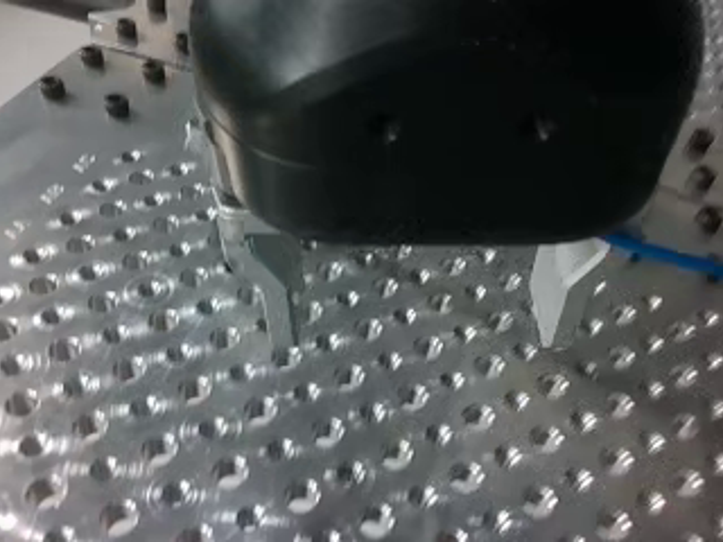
- Range to the surface at (71,290)? Roughly is fine.
- roughly 217 millimetres
- Estimate depth: the surface at (353,254). Roughly is fine.
- roughly 243 millimetres
- Does the gap between the lens and the surface at (100,484) exceed 100 millimetres? Reply YES or NO.
- YES
- Could you estimate how far the surface at (321,249) is from the camera? Roughly is fine.
- roughly 243 millimetres
- Check whether the distance from the camera to the surface at (53,154) is below 600 millimetres. Reply YES or NO.
- YES
- How distant is the surface at (353,254) from the surface at (71,290)? Roughly is fine.
- roughly 93 millimetres
